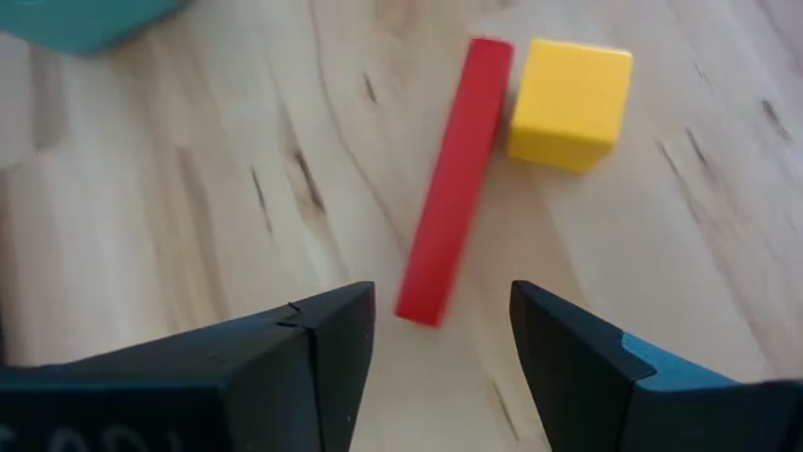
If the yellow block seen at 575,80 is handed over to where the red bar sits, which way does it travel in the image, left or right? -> left
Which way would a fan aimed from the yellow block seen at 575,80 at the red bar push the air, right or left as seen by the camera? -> left
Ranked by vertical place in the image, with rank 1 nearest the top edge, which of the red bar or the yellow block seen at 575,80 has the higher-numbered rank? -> the red bar
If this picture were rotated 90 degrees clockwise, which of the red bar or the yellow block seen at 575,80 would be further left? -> the red bar
